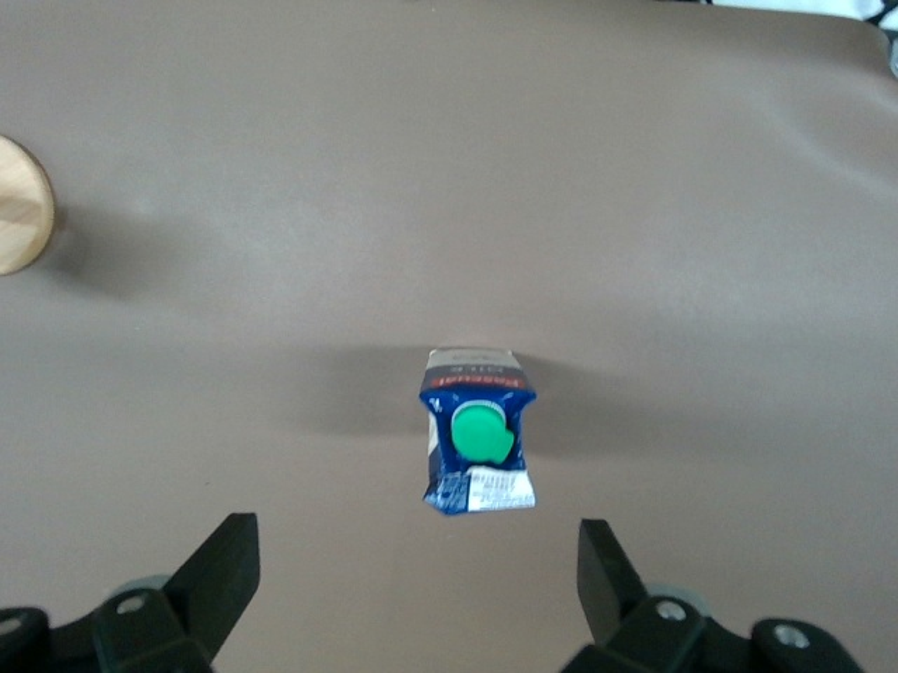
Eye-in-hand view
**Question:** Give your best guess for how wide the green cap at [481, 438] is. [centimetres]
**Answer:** 3.5

